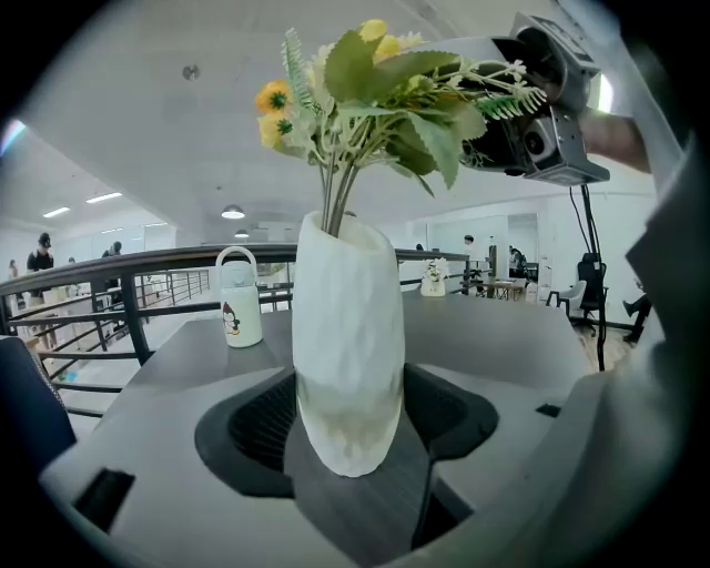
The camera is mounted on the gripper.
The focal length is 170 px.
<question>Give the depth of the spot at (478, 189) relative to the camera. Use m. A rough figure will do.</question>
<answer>Around 2.80 m.</answer>
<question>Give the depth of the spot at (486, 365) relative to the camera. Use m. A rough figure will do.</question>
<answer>Around 0.21 m.</answer>
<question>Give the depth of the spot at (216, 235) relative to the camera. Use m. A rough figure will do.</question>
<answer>Around 5.20 m.</answer>
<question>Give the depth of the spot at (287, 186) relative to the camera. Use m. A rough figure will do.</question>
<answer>Around 4.08 m.</answer>
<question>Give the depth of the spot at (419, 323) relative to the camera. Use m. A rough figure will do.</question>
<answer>Around 0.44 m.</answer>
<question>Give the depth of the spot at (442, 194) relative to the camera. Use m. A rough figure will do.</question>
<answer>Around 3.42 m.</answer>
